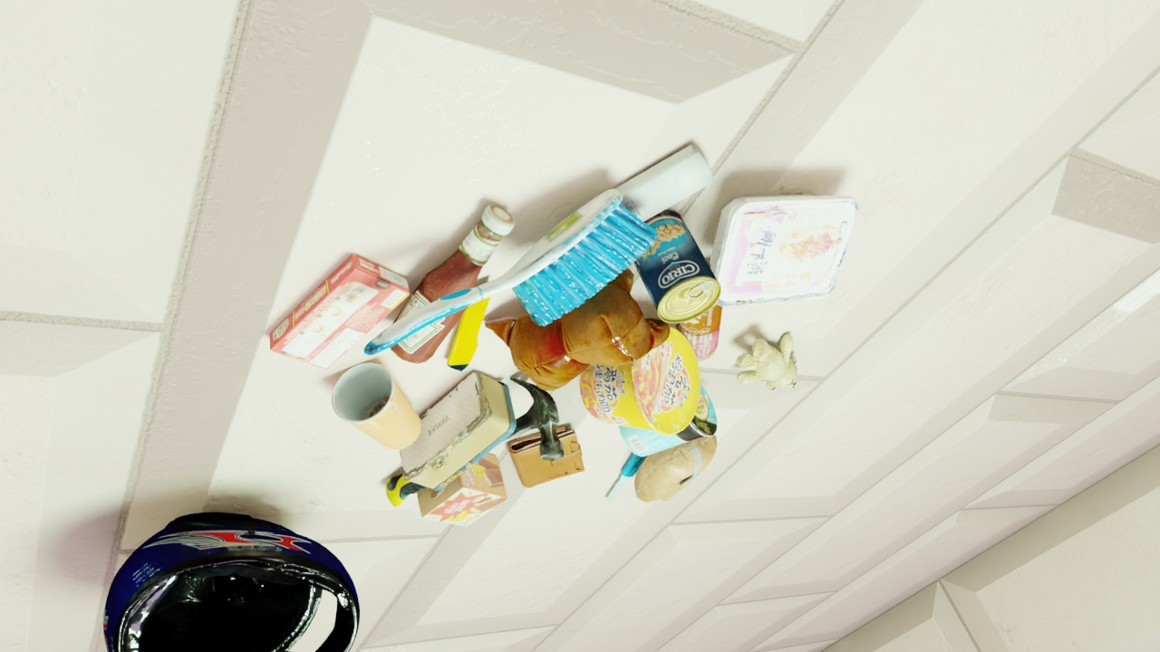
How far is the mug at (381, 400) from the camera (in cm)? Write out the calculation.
Edge pixels: (348, 368), (405, 448)
Real size across the line of sight ≈ 12.2 cm
Size in the image = √((405 − 348)² + (448 − 368)²) = 98 px
Focal length ≈ 830 px
Distance = focal length × real size ÷ size in the image = 830 × 12.2 ÷ 98 = 103.3 cm
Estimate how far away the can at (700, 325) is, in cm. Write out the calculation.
Edge pixels: (705, 276), (695, 352)
Real size across the line of sight ≈ 10.0 cm
Size in the image = √((705 − 695)² + (352 − 276)²) = 77 px
Distance = focal length × real size ÷ size in the image = 830 × 10.0 ÷ 77 = 107.8 cm
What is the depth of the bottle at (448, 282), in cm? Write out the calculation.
Edge pixels: (508, 210), (398, 356)
Real size across the line of sight ≈ 19.8 cm
Size in the image = √((508 − 398)² + (356 − 210)²) = 183 px
Distance = focal length × real size ÷ size in the image = 830 × 19.8 ÷ 183 = 89.8 cm
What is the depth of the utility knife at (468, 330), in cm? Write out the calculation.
Edge pixels: (479, 301), (458, 370)
Real size across the line of sight ≈ 8.7 cm
Size in the image = √((479 − 458)² + (370 − 301)²) = 72 px
Distance = focal length × real size ÷ size in the image = 830 × 8.7 ÷ 72 = 100.3 cm
